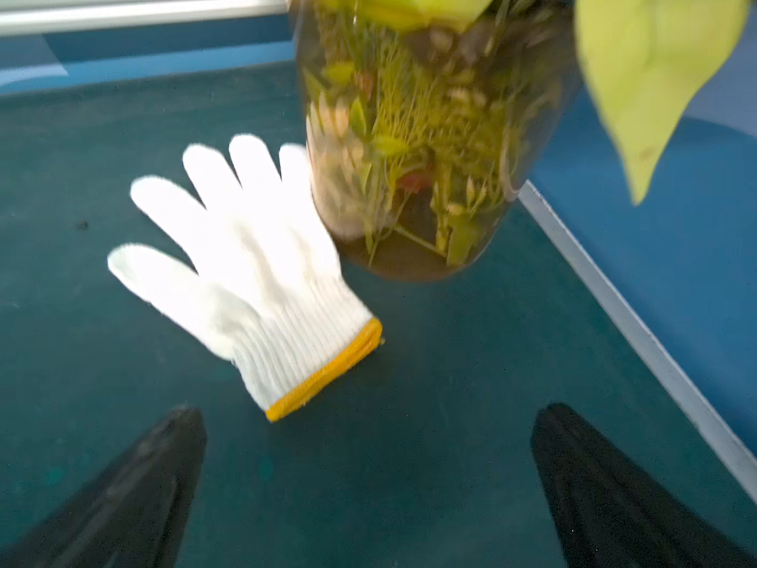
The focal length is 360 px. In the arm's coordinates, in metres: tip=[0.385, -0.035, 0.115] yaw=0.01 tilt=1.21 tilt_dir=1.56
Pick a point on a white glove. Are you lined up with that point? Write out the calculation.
White glove: pixel (258, 267)
Going straight down, the gripper lands at: (357, 515)
Offset right in the image ≈ -0.069 m
Offset up in the image ≈ 0.126 m
Image right, in the arm's axes = (cos(yaw), sin(yaw)) = (cos(0.01), sin(0.01)) = (1.000, 0.010)
Image up, in the arm's axes = (-sin(yaw), cos(yaw)) = (-0.010, 1.000)
Move = offset right × image right + offset up × image up = -0.069 × (1.000, 0.010) + 0.126 × (-0.010, 1.000) = (-0.070, 0.125) m
New position = tip + move = (0.385, -0.035) + (-0.070, 0.125) = (0.315, 0.090) m
Distance to move = √((-0.070)² + 0.125²) = 0.143 m
Lined up (within 0.02 m)? 0.143 ≥ 0.02, so no
